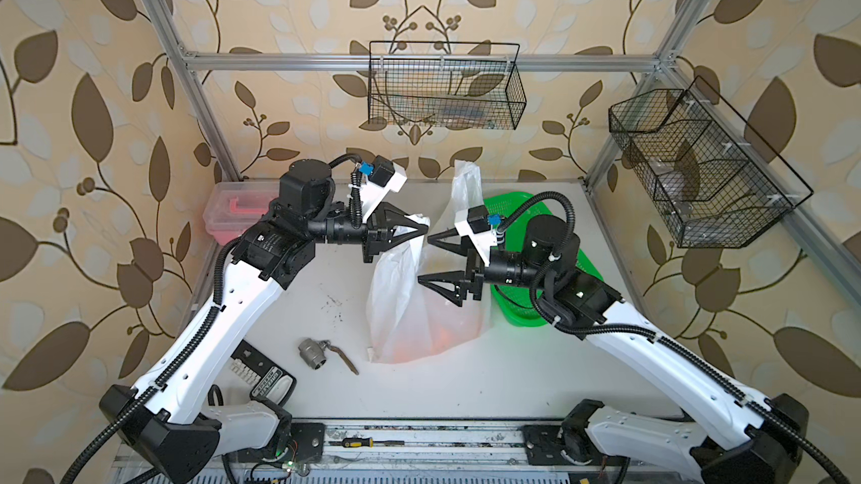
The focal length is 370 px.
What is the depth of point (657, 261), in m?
0.97
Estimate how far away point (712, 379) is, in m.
0.43
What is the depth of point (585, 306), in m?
0.51
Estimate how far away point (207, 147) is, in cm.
112.2
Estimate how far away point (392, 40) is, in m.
0.92
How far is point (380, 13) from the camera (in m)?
0.87
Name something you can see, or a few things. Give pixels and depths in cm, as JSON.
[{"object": "side black wire basket", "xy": [714, 181], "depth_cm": 74.6}]
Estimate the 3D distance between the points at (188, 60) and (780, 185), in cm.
126.6
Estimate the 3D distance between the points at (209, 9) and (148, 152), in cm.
36.2
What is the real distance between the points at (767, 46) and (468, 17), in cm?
57.0
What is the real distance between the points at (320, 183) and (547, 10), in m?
0.74
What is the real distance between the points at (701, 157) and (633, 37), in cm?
34.2
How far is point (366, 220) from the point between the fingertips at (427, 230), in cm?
10.3
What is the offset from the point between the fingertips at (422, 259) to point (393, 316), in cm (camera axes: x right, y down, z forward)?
-4.8, 10.9, 5.0
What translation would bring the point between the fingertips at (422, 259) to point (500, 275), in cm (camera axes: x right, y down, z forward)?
11.6, 1.7, -5.7
